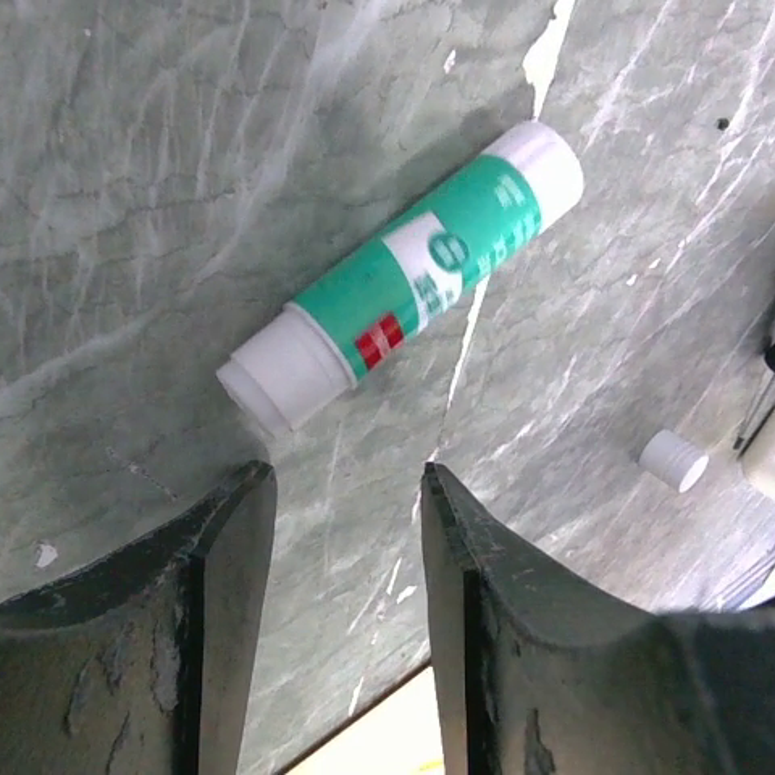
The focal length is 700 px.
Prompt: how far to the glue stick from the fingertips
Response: Something like 4.3 cm.

